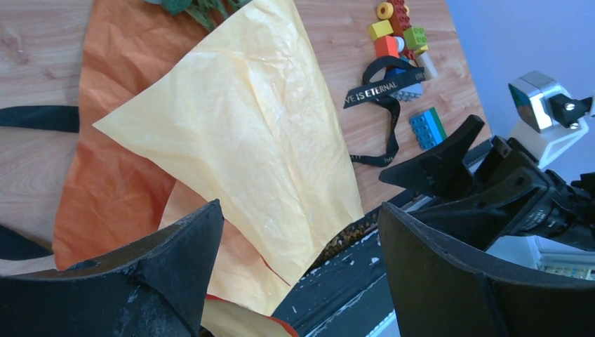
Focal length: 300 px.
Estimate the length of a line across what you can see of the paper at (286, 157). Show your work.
Actual span ~ 27.5 cm
Endpoints: (185, 56), (351, 222)
Span in the image = sqrt((351 - 185)**2 + (222 - 56)**2) = 235 px
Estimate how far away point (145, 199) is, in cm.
29.0
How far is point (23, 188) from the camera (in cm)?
24.3
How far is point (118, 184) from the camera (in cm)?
27.9
